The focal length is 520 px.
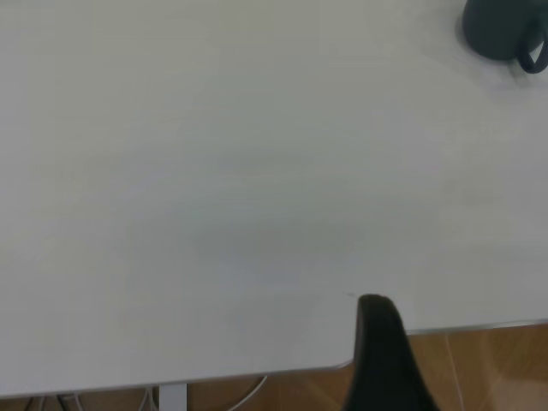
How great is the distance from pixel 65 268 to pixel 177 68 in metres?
0.233

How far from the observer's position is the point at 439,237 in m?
0.466

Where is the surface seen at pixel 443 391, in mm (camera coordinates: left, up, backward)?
(-390, -432, -1267)

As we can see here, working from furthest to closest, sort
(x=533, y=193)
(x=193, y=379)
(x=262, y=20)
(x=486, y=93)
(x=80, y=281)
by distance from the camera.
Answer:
(x=262, y=20), (x=486, y=93), (x=533, y=193), (x=80, y=281), (x=193, y=379)

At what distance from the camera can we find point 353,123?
520 millimetres

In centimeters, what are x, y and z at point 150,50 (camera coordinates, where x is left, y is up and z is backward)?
(13.7, 17.1, -55.9)

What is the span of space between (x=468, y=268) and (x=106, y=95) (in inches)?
15.13

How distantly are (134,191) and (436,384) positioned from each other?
1036mm

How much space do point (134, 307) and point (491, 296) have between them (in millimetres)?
298

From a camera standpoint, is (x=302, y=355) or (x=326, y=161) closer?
(x=302, y=355)

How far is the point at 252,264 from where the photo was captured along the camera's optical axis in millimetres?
455

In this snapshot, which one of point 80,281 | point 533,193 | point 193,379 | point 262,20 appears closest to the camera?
point 193,379

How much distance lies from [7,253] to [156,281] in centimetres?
13.3

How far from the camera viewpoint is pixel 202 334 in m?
0.428

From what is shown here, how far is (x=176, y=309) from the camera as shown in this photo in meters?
0.437

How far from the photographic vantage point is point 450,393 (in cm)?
126.7

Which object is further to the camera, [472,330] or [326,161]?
[326,161]

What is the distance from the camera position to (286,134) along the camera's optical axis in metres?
0.514

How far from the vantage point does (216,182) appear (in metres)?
0.490

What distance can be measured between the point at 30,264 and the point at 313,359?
0.833 feet

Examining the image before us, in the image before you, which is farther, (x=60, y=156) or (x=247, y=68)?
(x=247, y=68)

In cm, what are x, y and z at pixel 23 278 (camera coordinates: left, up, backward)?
(21.7, -5.7, -44.8)

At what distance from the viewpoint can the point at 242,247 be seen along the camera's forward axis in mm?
462
